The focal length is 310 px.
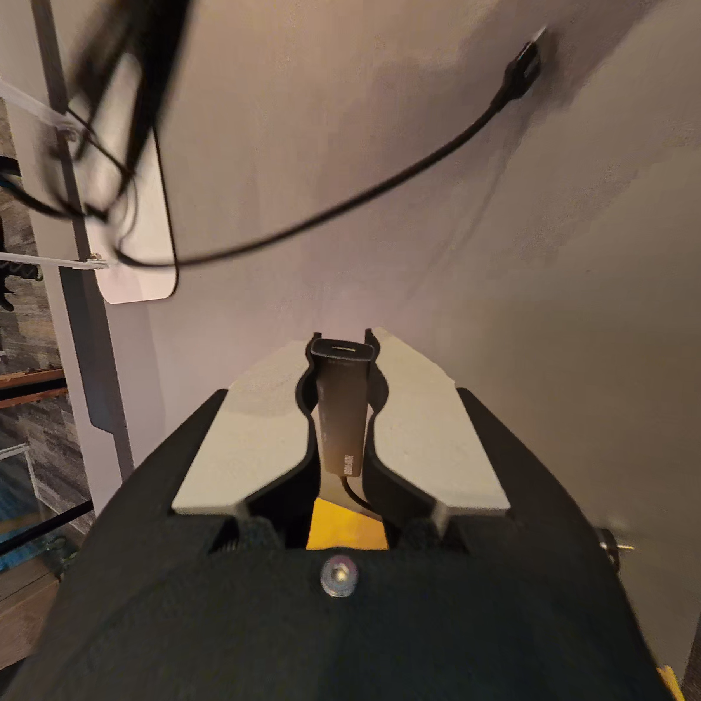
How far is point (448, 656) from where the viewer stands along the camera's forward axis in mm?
40

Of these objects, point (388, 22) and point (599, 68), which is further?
point (388, 22)

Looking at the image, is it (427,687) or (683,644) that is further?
(683,644)

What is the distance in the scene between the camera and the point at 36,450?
2.890 metres

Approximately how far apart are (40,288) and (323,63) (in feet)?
9.734

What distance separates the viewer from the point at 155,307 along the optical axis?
353 mm

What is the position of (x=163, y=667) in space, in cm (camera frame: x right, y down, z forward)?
(-2.4, 4.1, 3.9)

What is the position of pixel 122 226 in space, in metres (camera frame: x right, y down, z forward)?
(-0.250, -0.135, 0.340)

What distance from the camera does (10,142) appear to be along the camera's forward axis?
6.558 feet

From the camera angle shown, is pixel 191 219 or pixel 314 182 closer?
pixel 314 182

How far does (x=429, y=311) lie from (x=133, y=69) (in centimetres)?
36.0

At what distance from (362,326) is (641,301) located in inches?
5.95

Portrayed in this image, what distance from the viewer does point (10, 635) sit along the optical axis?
2.306 m

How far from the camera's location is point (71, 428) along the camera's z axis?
7.750ft

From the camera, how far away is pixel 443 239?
0.193 meters

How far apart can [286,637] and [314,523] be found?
226 millimetres

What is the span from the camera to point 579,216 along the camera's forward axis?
161mm
